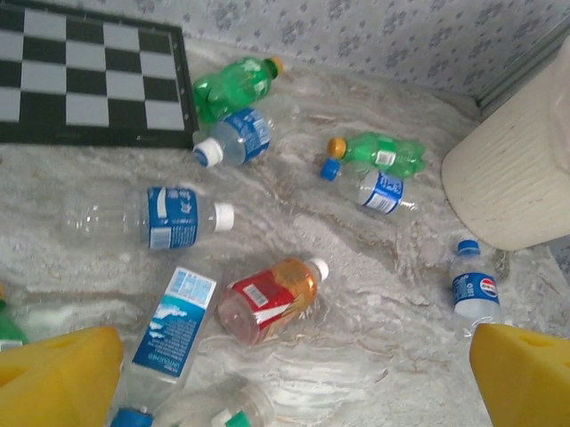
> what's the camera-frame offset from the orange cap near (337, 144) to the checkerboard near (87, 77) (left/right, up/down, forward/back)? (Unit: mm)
Left 297 mm / up 54 mm / back 112 mm
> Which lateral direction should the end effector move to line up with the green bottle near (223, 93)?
Left
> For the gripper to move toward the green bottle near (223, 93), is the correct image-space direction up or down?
Up
